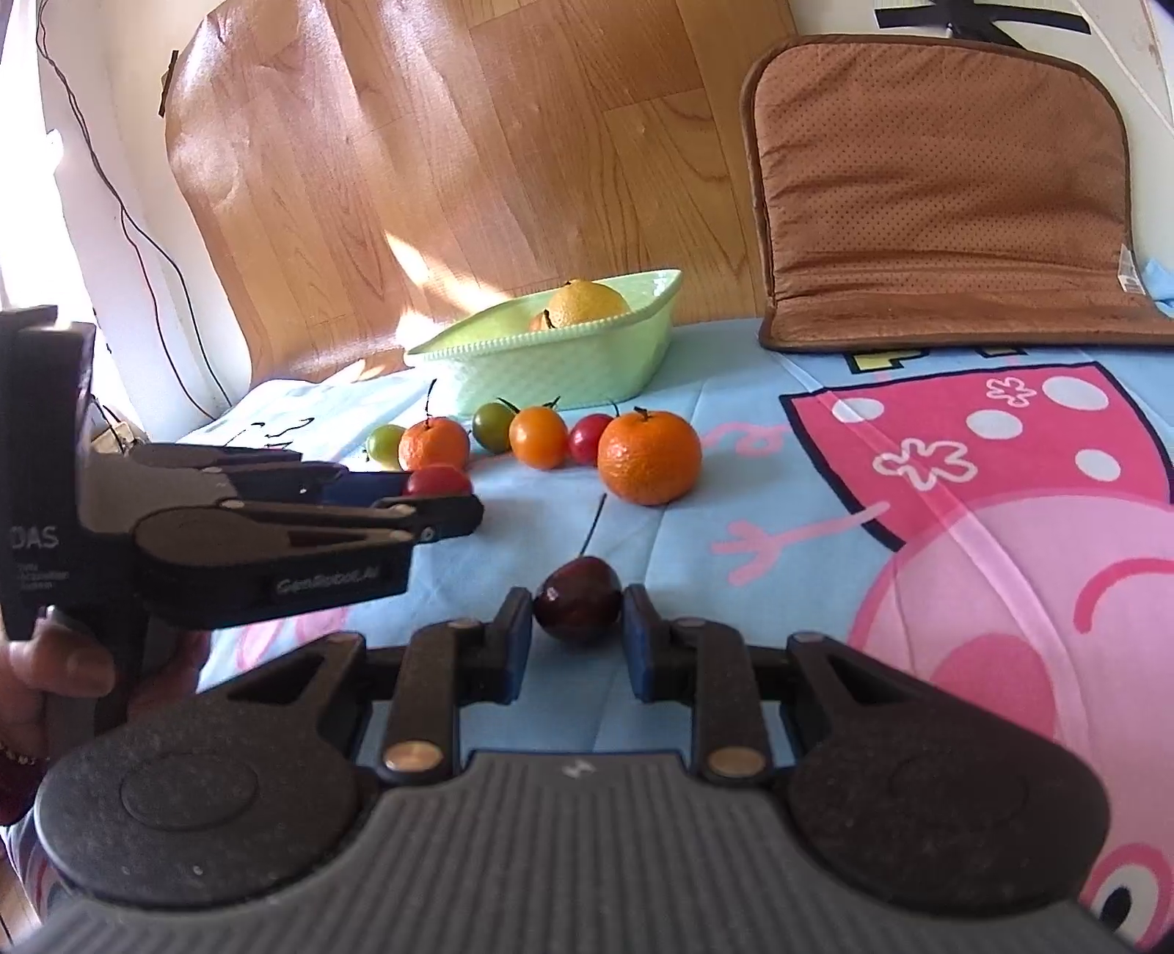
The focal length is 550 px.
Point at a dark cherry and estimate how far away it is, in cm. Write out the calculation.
Pixel: (577, 600)
Edge pixels: (548, 634), (612, 570)
Size in the image = √((612 - 548)² + (634 - 570)²) = 91 px
Real size ≈ 2.4 cm
Depth = focal length × real size / size in the image = 550 × 2.4 / 91 = 14.5 cm
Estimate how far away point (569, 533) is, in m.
0.220
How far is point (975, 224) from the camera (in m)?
0.334
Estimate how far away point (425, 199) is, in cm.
49.3
